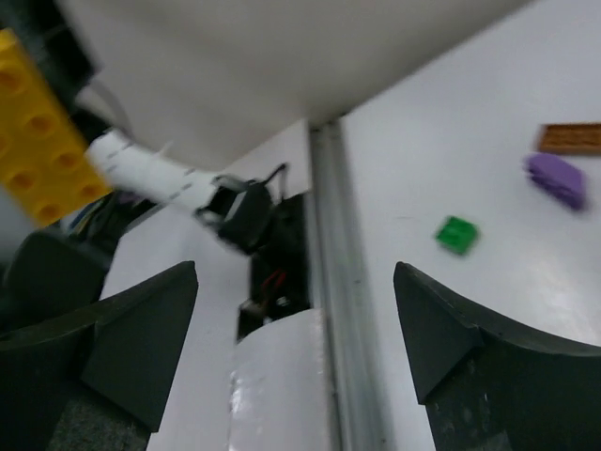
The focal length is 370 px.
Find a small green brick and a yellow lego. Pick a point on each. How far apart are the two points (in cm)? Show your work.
Small green brick: at (457, 234), depth ~ 38.0 cm
Yellow lego: at (47, 173), depth ~ 13.5 cm
Difference in the image plane ~ 25.3 cm
Depth difference = 38.0 - 13.5 = 24.5 cm
Total distance = sqrt(difference in the image plane**2 + depth difference**2) = sqrt(25.3**2 + 24.5**2) = 35.2 cm
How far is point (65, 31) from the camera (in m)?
0.176
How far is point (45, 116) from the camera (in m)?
0.125
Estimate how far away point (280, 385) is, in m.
0.430
